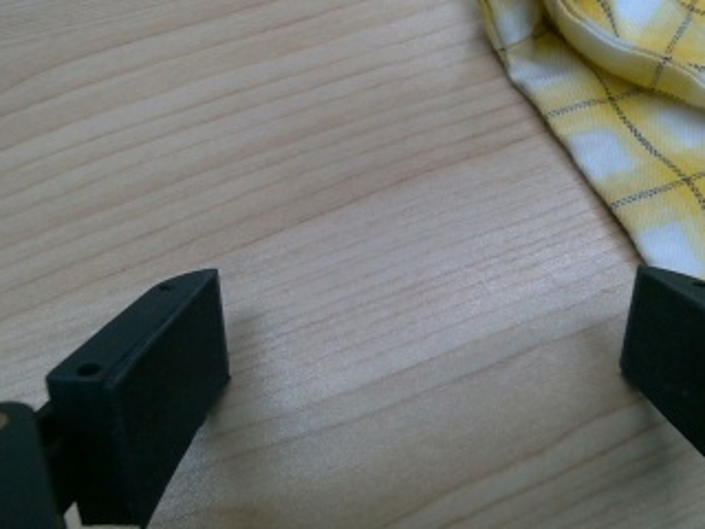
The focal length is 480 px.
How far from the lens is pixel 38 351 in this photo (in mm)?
106

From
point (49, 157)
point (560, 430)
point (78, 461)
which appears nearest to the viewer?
point (78, 461)

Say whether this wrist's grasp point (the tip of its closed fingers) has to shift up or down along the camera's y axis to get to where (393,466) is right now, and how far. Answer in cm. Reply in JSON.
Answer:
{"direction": "down", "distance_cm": 3.2}

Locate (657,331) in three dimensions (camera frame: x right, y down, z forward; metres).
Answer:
(0.051, 0.011, 0.077)

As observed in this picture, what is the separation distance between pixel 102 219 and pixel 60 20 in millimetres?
73

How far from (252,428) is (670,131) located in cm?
12.6

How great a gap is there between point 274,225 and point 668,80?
105mm

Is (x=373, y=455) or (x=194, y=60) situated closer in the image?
(x=373, y=455)

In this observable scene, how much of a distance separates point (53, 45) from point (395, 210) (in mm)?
113

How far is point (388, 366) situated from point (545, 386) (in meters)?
0.033

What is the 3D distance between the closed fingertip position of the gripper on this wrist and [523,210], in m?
0.033

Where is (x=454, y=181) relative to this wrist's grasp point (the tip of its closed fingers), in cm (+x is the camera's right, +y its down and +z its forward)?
(1.0, -2.8, 0.5)

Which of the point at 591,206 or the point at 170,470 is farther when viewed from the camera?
the point at 591,206

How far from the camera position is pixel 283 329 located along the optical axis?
10.5 cm

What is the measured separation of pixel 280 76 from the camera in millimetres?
134

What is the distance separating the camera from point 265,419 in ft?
0.322

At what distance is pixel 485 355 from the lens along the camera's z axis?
101 mm

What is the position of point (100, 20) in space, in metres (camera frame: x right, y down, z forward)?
(-0.075, -0.073, 0.145)

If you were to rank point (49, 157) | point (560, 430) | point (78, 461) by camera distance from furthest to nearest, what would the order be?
1. point (49, 157)
2. point (560, 430)
3. point (78, 461)

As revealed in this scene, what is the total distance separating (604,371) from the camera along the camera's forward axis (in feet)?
0.322

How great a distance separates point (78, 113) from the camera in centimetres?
13.2

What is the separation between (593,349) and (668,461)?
0.99 inches

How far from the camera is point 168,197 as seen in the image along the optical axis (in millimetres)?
120

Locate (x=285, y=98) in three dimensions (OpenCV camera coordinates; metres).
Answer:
(-0.018, -0.045, 0.131)

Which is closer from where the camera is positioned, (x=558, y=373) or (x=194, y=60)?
(x=558, y=373)

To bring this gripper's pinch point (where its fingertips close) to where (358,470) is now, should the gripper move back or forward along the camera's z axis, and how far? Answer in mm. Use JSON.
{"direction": "back", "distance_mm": 19}

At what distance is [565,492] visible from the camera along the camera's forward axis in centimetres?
9.0
